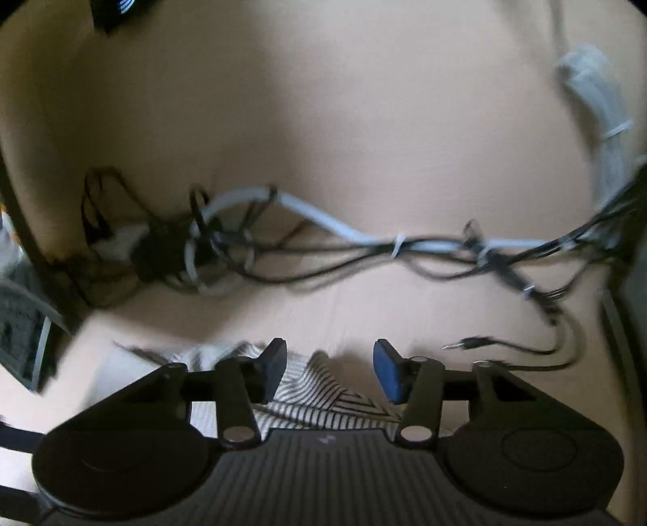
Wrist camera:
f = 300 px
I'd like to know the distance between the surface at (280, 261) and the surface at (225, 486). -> 25.7 cm
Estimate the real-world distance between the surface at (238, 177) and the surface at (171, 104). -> 10.9 cm
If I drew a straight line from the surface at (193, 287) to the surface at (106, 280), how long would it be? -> 14.9 cm
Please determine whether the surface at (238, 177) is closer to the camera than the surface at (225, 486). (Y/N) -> N
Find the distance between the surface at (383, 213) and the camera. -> 26.7 cm
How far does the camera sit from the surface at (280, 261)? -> 29.4 cm
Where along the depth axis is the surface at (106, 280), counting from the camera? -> 31.8 cm
